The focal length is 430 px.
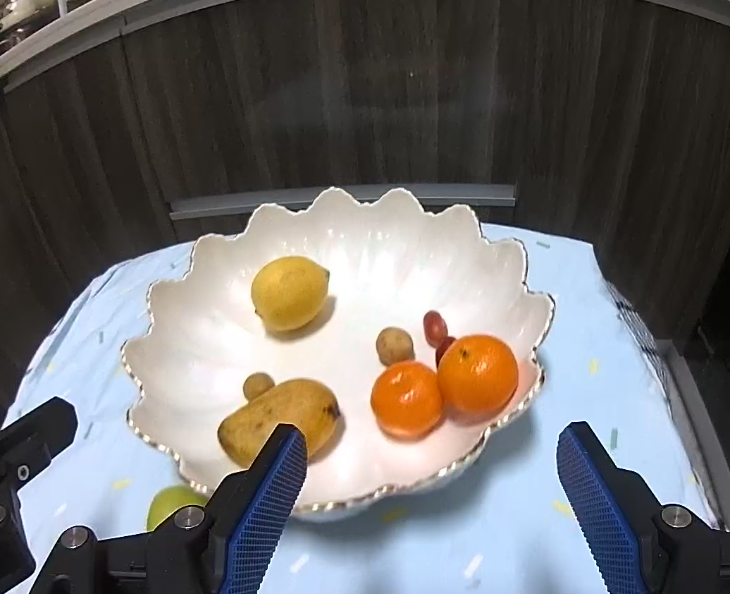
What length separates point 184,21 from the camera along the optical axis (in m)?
0.49

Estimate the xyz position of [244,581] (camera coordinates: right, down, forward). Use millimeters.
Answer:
(-26, 55, 70)

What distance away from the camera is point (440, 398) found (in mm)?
247

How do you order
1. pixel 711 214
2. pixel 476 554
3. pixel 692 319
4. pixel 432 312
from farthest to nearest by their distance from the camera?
1. pixel 692 319
2. pixel 711 214
3. pixel 432 312
4. pixel 476 554

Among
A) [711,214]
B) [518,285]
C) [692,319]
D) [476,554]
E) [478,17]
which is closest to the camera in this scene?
[476,554]

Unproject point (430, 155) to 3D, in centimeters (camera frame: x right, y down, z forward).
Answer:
(9.1, -20.4, 60.0)

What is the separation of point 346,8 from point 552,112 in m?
0.31

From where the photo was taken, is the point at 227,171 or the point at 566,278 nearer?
the point at 566,278

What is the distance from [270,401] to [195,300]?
13.0 centimetres

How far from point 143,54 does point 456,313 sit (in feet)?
1.96

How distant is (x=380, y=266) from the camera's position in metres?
0.37

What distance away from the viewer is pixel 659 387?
25.0 centimetres

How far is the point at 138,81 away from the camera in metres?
0.56

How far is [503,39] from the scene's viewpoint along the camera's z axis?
0.47 m

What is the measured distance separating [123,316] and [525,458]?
382mm

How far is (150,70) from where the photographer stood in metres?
0.55

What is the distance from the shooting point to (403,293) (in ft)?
1.17

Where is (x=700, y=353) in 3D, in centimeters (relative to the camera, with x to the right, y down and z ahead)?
(63.9, 10.6, 65.0)

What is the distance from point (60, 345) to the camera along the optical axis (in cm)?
36.6

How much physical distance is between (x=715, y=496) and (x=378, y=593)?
755 millimetres

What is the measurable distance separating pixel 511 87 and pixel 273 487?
573 mm

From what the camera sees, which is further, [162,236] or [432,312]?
[162,236]

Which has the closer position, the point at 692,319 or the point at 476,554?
the point at 476,554
